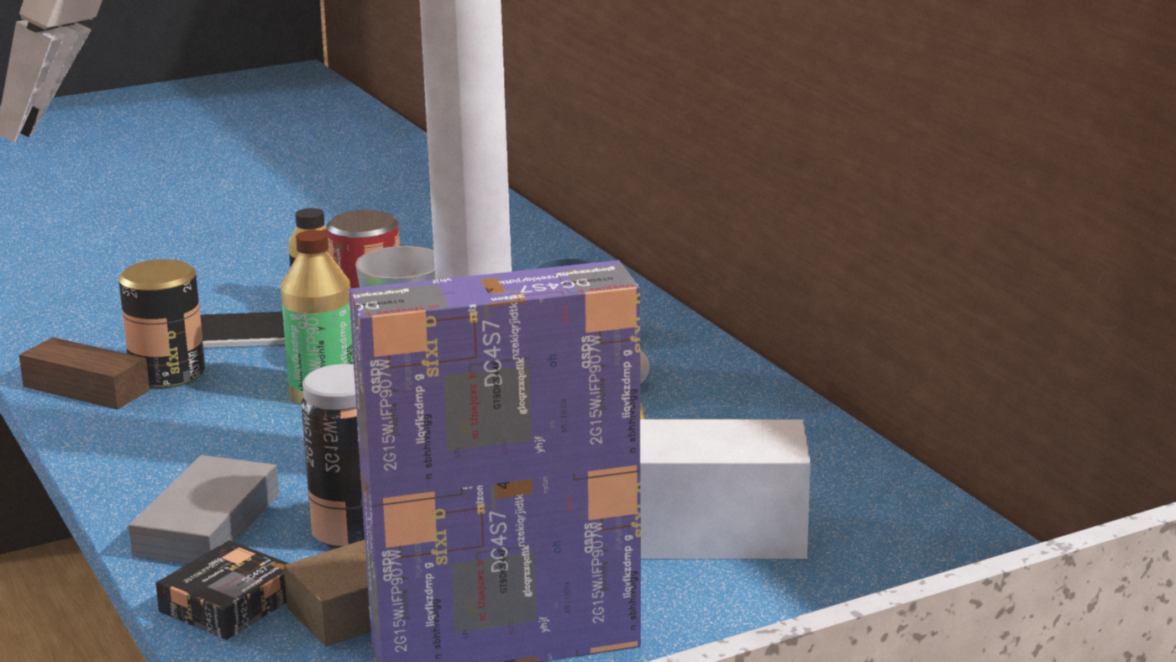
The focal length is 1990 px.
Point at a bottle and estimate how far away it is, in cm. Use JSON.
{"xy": [315, 312], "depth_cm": 186.3}
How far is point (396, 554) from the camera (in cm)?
142.2
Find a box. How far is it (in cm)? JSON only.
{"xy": [501, 464], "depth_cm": 141.5}
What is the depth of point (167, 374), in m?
1.94
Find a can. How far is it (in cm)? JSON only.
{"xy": [163, 320], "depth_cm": 191.3}
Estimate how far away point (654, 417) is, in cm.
187.2
